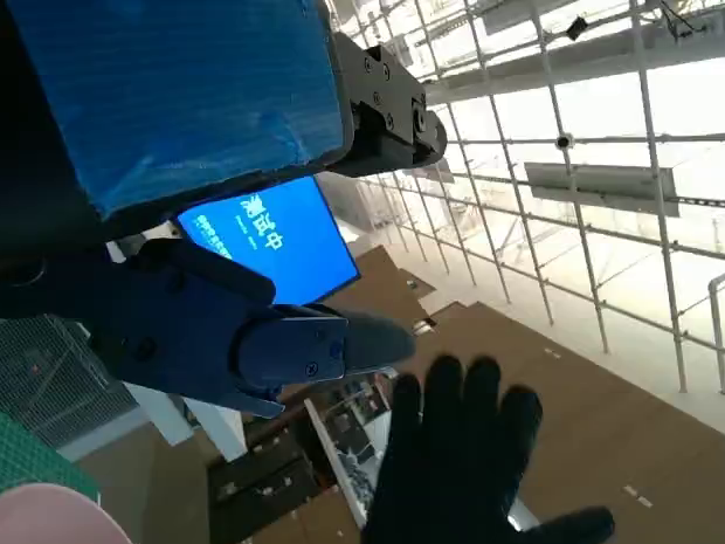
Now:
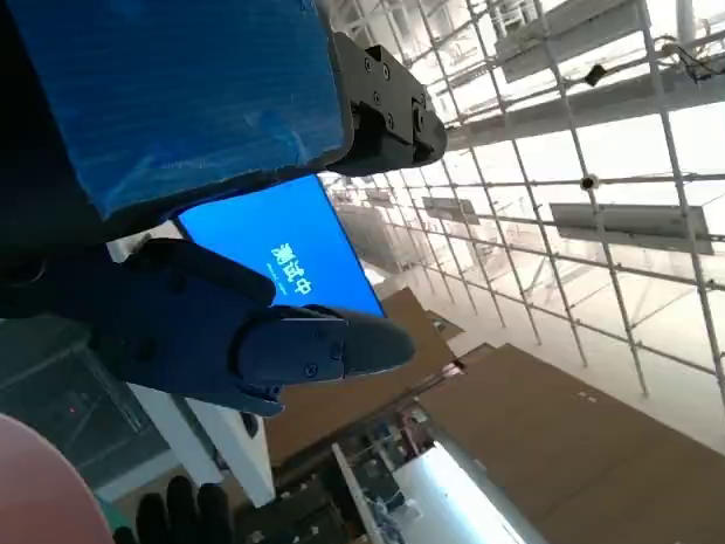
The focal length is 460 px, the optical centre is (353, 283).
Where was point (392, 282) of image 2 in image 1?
[365, 240]
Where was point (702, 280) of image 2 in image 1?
[666, 241]
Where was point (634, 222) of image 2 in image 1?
[606, 183]
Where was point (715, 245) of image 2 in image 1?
[681, 207]
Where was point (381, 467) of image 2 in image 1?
[353, 421]
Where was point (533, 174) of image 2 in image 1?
[510, 132]
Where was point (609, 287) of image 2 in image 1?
[578, 247]
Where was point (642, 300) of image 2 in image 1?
[609, 260]
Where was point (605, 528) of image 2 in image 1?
[563, 474]
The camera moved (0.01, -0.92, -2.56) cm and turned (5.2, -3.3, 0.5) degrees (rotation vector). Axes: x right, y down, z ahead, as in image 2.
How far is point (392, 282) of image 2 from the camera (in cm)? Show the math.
In image 1: (365, 240)
Lens distortion: small
Corrected for the turn = (365, 240) rotated by (-5.2, 3.3, -0.5) degrees = (391, 282)
Disparity in x = 391 - 392 = -1 px, too small to triangulate
Depth ≈ 558.5 cm
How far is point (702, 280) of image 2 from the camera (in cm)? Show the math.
In image 1: (666, 241)
Lens distortion: small
Corrected for the turn = (666, 241) rotated by (-5.2, 3.3, -0.5) degrees = (705, 279)
Disparity in x = 705 - 702 = 3 px, too small to triangulate
Depth ≈ 272.6 cm
